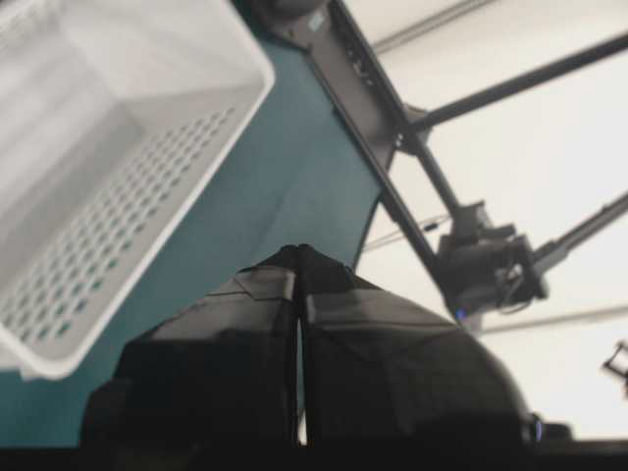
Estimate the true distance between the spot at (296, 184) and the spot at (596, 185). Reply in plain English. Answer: Just about 73.3 centimetres.
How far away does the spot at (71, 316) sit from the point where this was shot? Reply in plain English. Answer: Maybe 32.1 centimetres.
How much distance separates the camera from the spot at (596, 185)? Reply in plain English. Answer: Roughly 113.4 centimetres from the viewpoint.
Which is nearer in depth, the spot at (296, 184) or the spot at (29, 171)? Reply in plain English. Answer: The spot at (29, 171) is nearer.
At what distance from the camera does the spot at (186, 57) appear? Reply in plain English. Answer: It's 46.0 centimetres away.
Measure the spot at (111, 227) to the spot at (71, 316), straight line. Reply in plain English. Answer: It's about 8.8 centimetres.
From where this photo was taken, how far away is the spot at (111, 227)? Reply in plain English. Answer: 39.5 centimetres or so.
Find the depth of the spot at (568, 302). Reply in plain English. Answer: That's 131.3 centimetres.
